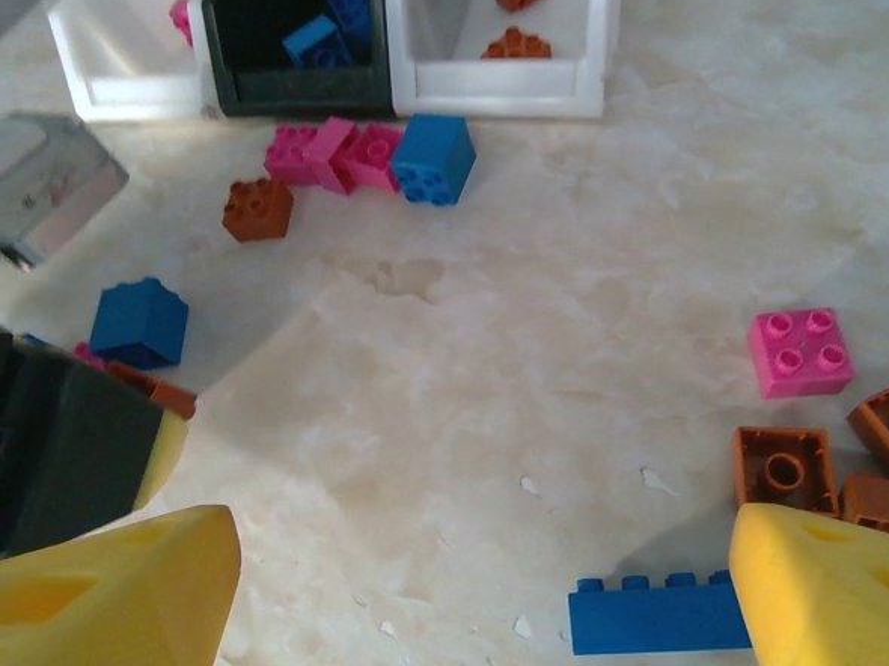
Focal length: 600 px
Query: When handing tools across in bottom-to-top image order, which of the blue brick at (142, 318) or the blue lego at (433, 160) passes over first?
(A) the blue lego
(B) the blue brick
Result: (B) the blue brick
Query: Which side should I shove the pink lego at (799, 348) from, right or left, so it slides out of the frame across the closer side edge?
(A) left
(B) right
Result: (A) left
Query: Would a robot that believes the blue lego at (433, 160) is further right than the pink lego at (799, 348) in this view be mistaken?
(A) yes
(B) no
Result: (A) yes
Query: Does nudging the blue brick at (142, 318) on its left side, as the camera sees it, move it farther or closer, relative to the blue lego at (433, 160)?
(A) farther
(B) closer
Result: (B) closer
